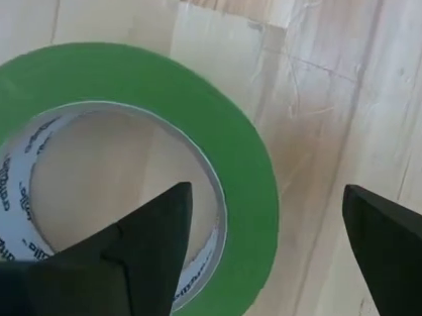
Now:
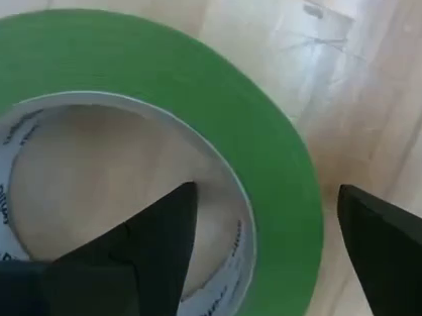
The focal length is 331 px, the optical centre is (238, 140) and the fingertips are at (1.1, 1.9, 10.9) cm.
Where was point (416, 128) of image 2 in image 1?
[351, 109]
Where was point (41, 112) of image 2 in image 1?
[52, 124]
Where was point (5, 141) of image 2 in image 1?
[26, 150]
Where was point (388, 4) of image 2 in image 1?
[312, 14]
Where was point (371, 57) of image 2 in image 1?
[306, 56]
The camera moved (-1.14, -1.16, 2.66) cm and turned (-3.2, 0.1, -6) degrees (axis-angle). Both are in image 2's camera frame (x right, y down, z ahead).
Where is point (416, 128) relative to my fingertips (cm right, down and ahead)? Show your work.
In image 1: (351, 109)
Lens distortion: small
Corrected for the turn = (351, 109) rotated by (3.2, -0.1, 6) degrees = (355, 102)
Disparity in x = 355 - 416 = -61 px
Pixels from centre = 355 - 238 = 117 px
Depth = (focal length * move right - pixels from centre * move ahead) / disparity = (331 * (-1.14) - 117 * 2.66) / (-61) = (-377.34 - 311.22) / (-61) = -688.56 / (-61) = 11.3 cm
Right of the camera = (x - centre x) * depth / focal length = (416 - 238) * 11.3 / 331 = 6.1 cm
Down from the camera = (y - centre y) * depth / focal length = (128 - 140) * 11.3 / 331 = -0.4 cm
From the fingertips = (right, down, depth) - fingertips = (6.1, -0.4, 11.3) - (1.1, 1.9, 10.9) = (5.0, -2.3, 0.4) cm
If I closed now, would that point be between the fingertips? no
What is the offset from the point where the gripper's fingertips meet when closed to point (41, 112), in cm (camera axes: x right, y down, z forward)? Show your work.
In image 1: (52, 124)
Lens distortion: small
Corrected for the turn = (52, 124) rotated by (3.2, -0.1, 6) degrees = (54, 86)
Disparity in y = 86 - 112 = -26 px
Pixels from centre = 86 - 140 = -54 px
Depth = (focal length * move down - pixels from centre * move ahead) / disparity = (331 * (-1.16) - (-54) * 2.66) / (-26) = (-383.96 - (-143.64)) / (-26) = -240.32 / (-26) = 9.2 cm
Right of the camera = (x - centre x) * depth / focal length = (41 - 238) * 9.2 / 331 = -5.5 cm
Down from the camera = (y - centre y) * depth / focal length = (112 - 140) * 9.2 / 331 = -0.8 cm
From the fingertips = (right, down, depth) - fingertips = (-5.5, -0.8, 9.2) - (1.1, 1.9, 10.9) = (-6.6, -2.7, -1.7) cm
If I closed now, would that point be between the fingertips? no
